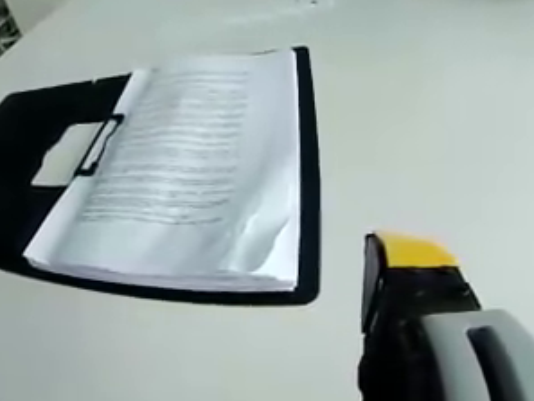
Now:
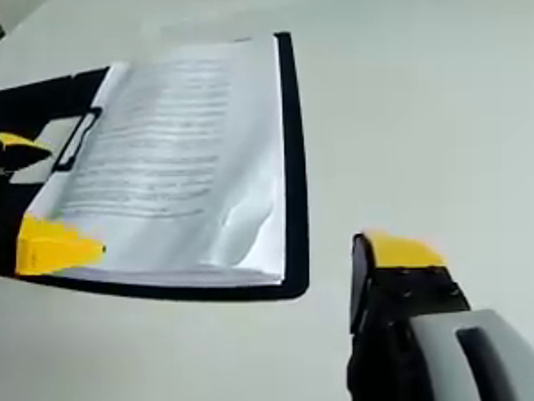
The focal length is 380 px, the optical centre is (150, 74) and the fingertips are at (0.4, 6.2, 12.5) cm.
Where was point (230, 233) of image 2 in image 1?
[248, 241]
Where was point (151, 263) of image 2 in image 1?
[172, 267]
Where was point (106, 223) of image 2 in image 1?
[129, 228]
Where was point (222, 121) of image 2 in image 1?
[241, 132]
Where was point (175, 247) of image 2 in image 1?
[195, 252]
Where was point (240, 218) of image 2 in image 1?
[257, 227]
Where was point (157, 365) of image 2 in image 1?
[174, 363]
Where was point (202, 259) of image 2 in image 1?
[221, 265]
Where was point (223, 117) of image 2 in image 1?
[242, 129]
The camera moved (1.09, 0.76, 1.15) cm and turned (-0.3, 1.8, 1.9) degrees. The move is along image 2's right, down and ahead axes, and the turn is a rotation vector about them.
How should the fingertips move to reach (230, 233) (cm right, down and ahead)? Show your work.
Same point in image 1: (248, 241)
Lens distortion: too large to triangulate
Estimated depth ≈ 21.3 cm
Right of the camera ≈ 4.9 cm
Down from the camera ≈ 9.6 cm
Offset = (right, down, depth) − fingertips = (4.9, 9.6, 21.3) − (0.4, 6.2, 12.5) = (4.5, 3.4, 8.8) cm
Would closing now pinch that exact spot? no
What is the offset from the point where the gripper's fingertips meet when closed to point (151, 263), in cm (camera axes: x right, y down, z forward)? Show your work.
Same point in image 1: (172, 267)
Lens distortion: too large to triangulate
Estimated depth ≈ 22.0 cm
Right of the camera ≈ 0.1 cm
Down from the camera ≈ 12.0 cm
Offset = (right, down, depth) − fingertips = (0.1, 12.0, 22.0) − (0.4, 6.2, 12.5) = (-0.3, 5.8, 9.5) cm
Would closing now pinch that exact spot? no
